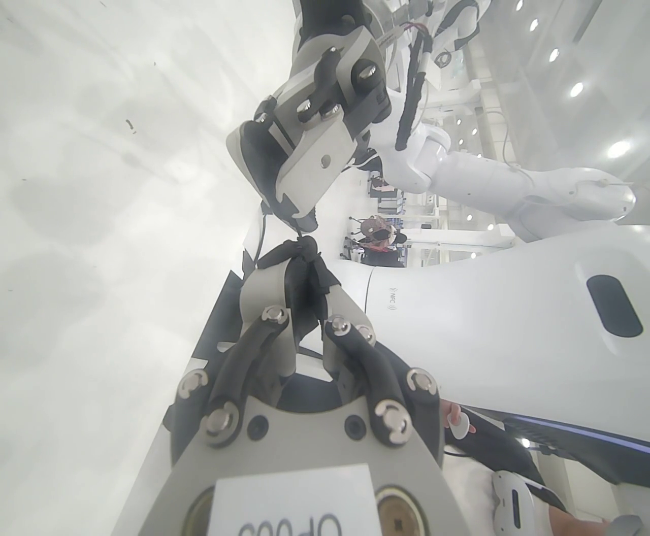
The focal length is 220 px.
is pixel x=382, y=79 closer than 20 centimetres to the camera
Yes.

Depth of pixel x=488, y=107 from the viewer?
444.4 centimetres.

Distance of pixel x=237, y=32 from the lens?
34.5 centimetres.

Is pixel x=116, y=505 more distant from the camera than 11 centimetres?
Yes.

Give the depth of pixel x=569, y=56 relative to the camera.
364.4 centimetres.

